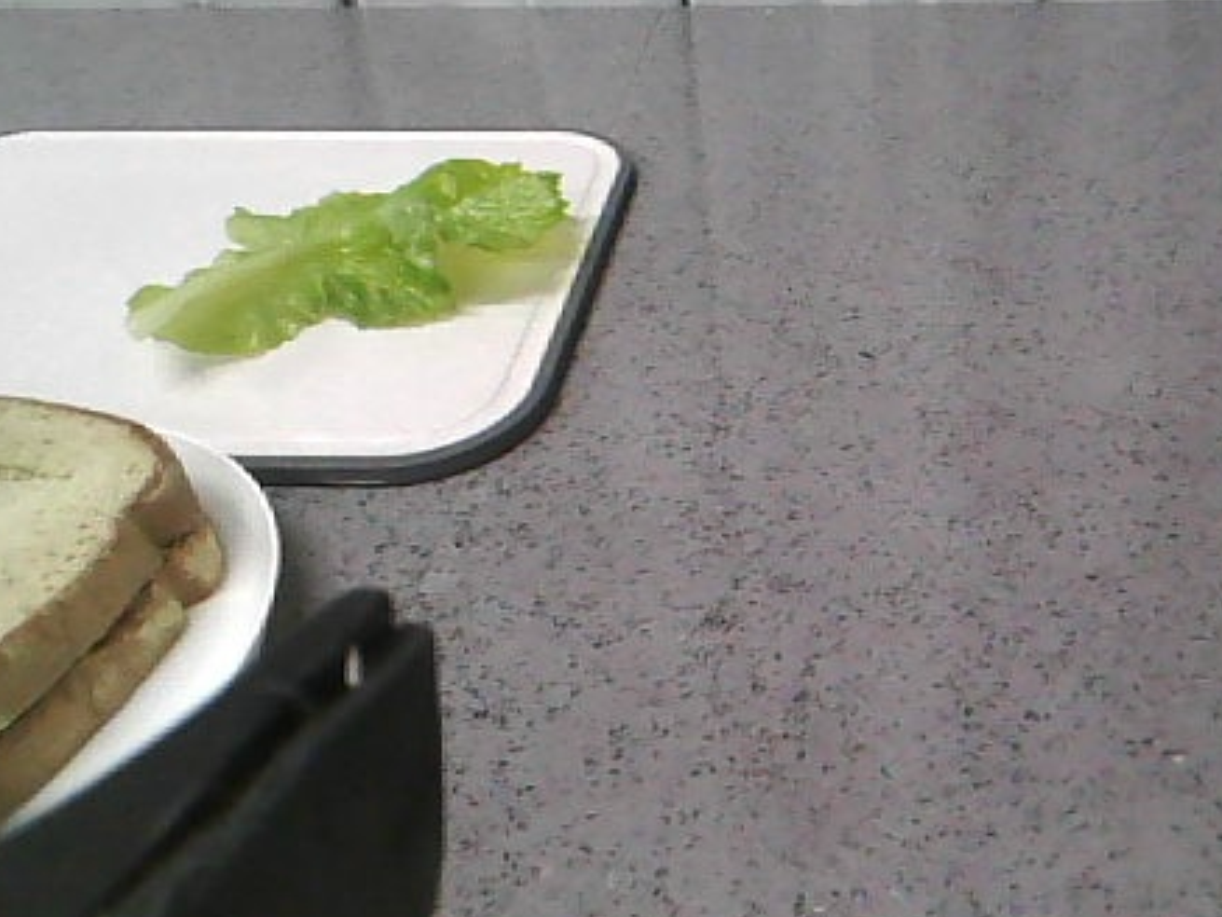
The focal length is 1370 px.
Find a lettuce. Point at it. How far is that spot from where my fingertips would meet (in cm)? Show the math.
Where the fingertips would meet: at (840, 678), depth ≈ 11.7 cm
Lettuce: at (376, 261), depth ≈ 50.3 cm
Ahead = object depth - fingertip depth = 50.3 - 11.7 = 38.6 cm
Right of the fingertips ≈ -15.9 cm
Down from the fingertips ≈ -4.6 cm
Straight-line distance = sqrt(ahead^2 + right^2 + down^2) = sqrt(38.6^2 + (-15.9)^2 + (-4.6)^2) = 42.0 cm
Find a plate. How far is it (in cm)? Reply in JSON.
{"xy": [219, 638], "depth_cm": 35.8}
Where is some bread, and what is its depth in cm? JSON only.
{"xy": [65, 529], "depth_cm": 34.8}
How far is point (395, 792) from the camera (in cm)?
10.6
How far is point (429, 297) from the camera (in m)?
0.49
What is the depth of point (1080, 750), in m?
0.33
